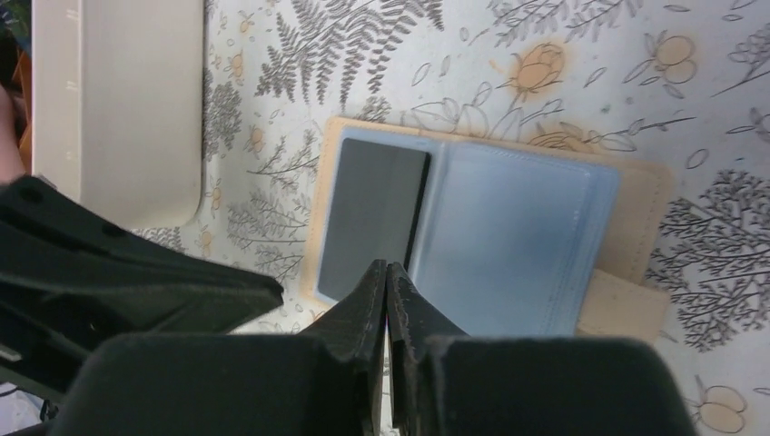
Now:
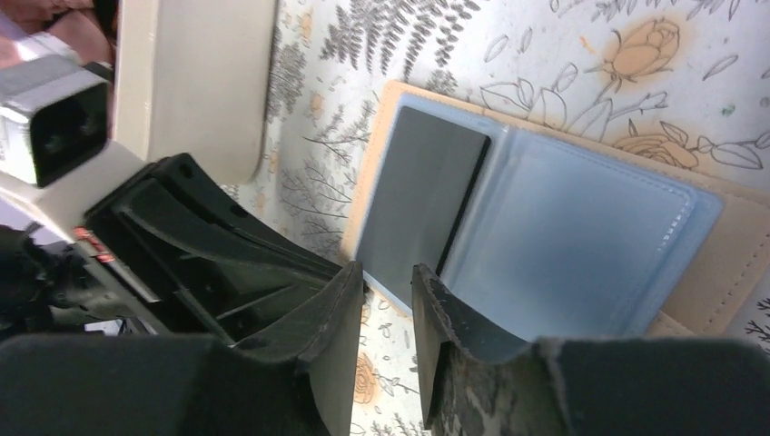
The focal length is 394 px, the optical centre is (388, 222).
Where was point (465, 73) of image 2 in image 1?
[396, 96]
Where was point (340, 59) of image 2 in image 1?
[276, 94]
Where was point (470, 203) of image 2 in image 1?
[417, 208]
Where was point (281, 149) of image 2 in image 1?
[223, 185]
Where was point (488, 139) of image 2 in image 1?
[428, 155]
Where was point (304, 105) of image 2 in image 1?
[244, 140]
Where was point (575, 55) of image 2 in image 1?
[487, 75]
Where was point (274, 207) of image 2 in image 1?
[222, 243]
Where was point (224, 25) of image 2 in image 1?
[153, 70]
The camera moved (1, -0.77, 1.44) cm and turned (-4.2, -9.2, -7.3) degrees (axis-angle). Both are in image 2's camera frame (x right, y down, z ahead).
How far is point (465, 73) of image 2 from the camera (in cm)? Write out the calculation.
Same point in image 1: (396, 96)
Lens distortion: small
Corrected for the turn = (396, 96) rotated by (4.2, 9.2, 7.3) degrees = (480, 67)
Disparity in x = 480 - 465 = 15 px
Pixels from centre = 480 - 388 = 92 px
Depth = (focal length · move right - pixels from centre · move ahead) / disparity = (394 · 1 - 92 · 1.44) / 15 = (394 - 132.48) / 15 = 261.52 / 15 = 17.4 cm
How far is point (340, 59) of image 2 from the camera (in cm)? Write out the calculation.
Same point in image 1: (276, 94)
Lens distortion: small
Corrected for the turn = (276, 94) rotated by (4.2, 9.2, 7.3) degrees = (358, 56)
Disparity in x = 358 - 340 = 18 px
Pixels from centre = 358 - 388 = -30 px
Depth = (focal length · move right - pixels from centre · move ahead) / disparity = (394 · 1 - (-30) · 1.44) / 18 = (394 - (-43.2)) / 18 = 437.2 / 18 = 24.3 cm
